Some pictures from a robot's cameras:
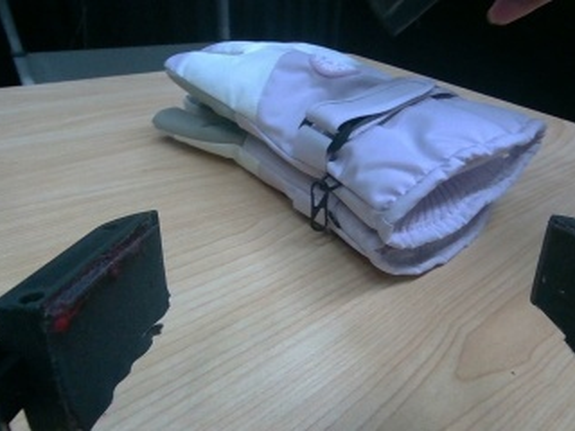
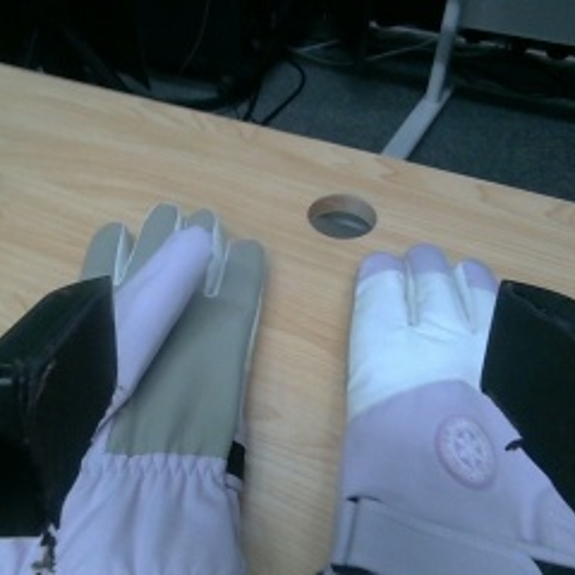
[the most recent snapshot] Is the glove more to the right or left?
Right
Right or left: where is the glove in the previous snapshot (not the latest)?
Right
